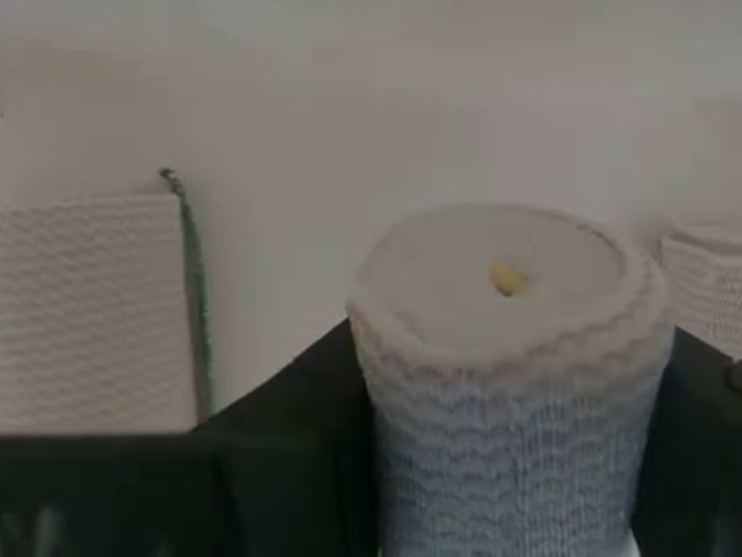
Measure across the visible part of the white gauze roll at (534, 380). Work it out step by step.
Physical size: about 3.7 cm
Edge pixels: (365, 380), (661, 380)
Size in the image = 661 - 365 = 296 px
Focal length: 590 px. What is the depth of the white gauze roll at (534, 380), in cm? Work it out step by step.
Distance from the camera = focal length * physical size / size in the image = 590 * 3.7 / 296 = 7.4 cm
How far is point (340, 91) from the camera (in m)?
0.18
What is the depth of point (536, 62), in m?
0.19
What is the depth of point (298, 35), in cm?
17.9
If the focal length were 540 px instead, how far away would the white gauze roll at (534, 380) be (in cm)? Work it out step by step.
Distance from the camera = focal length * physical size / size in the image = 540 * 3.7 / 296 = 6.8 cm
